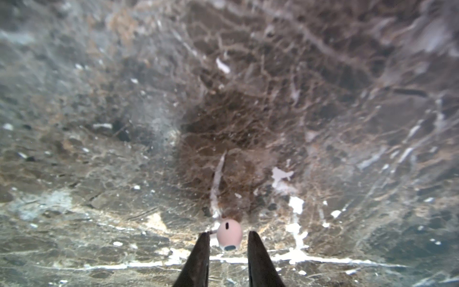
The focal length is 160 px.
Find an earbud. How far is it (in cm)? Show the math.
Location: (230, 229)
Edges: (216, 234), (242, 234)
Apparent size = 242 − 216 = 26 px
Actual size ≈ 1.4 cm
Distance from the camera = focal length × actual size ÷ apparent size = 160 × 1.4 ÷ 26 = 8.6 cm
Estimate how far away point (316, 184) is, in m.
0.091
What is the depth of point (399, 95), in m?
0.069
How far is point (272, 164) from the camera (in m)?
0.084
